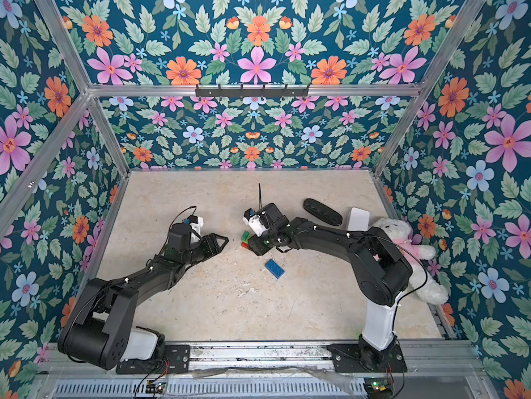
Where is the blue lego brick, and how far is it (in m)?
(276, 270), 0.904 m
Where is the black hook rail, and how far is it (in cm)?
(283, 92), 93.2 cm
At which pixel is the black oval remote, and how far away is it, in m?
(313, 207), 1.058 m
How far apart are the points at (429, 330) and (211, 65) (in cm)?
108.2
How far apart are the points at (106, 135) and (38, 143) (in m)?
0.346
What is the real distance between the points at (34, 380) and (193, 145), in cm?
92.1
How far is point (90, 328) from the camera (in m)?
0.442
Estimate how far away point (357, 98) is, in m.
0.992
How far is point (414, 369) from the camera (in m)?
0.735
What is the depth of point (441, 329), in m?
0.821
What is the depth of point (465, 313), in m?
0.798
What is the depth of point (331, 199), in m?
1.124
